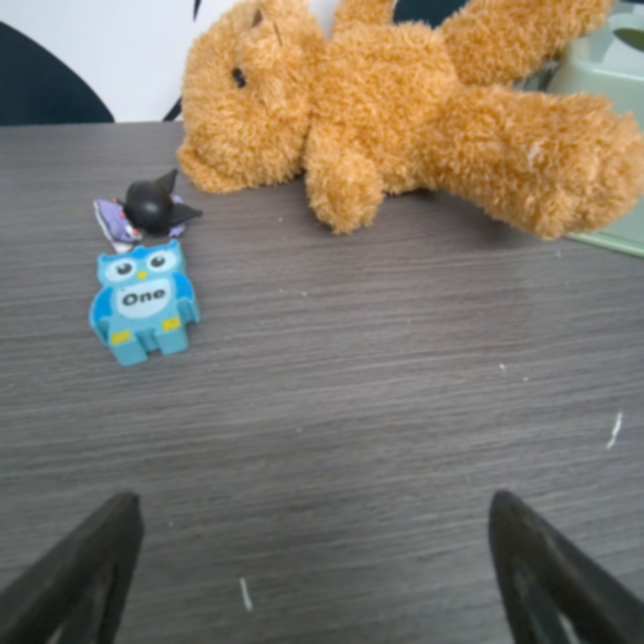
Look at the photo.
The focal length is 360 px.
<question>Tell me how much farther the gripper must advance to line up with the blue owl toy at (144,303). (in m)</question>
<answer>0.109 meters.</answer>
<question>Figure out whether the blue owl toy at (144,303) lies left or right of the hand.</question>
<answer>Left.</answer>
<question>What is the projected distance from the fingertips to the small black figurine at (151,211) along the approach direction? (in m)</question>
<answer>0.174 meters.</answer>
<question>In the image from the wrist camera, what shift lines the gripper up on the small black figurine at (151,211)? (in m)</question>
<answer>Left by 0.100 meters / up by 0.036 meters.</answer>
